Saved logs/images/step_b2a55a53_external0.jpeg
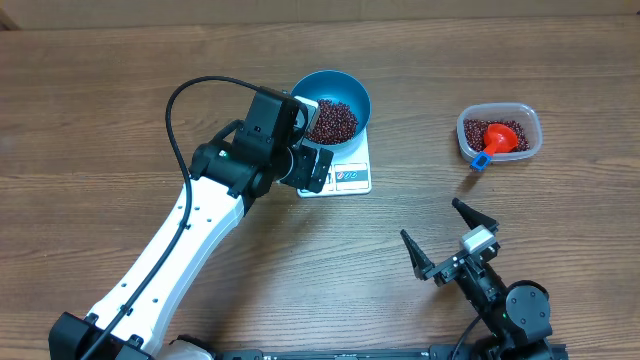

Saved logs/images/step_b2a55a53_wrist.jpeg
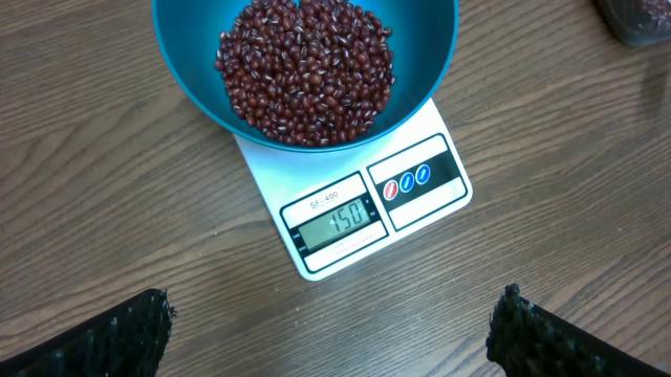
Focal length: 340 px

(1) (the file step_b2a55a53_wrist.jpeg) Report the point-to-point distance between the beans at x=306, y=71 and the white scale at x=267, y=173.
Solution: 7.8 centimetres
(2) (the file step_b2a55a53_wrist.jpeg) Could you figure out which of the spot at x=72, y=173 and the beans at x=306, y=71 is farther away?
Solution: The spot at x=72, y=173
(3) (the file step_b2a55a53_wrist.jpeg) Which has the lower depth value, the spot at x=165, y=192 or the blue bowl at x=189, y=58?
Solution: The blue bowl at x=189, y=58
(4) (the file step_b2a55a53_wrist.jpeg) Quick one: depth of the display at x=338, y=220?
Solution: 26.0 centimetres
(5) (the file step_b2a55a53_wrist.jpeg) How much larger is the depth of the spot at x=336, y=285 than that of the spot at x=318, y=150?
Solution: 9.0 centimetres
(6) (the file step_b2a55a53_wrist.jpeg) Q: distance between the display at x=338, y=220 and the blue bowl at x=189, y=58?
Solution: 14.7 centimetres
